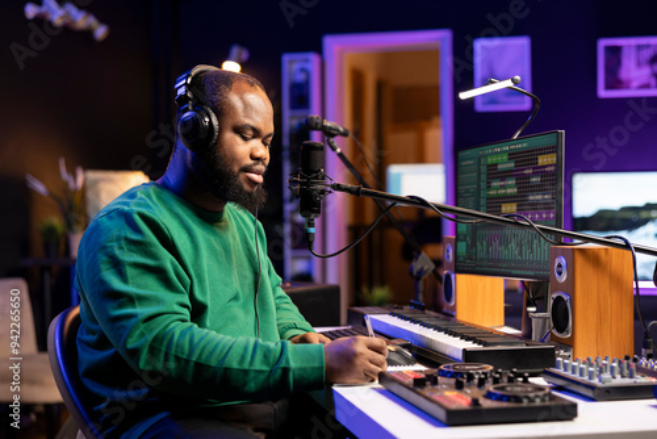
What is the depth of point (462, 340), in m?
1.383
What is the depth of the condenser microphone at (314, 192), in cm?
141.0
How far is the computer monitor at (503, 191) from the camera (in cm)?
176.7
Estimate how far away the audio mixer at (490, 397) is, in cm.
102.4
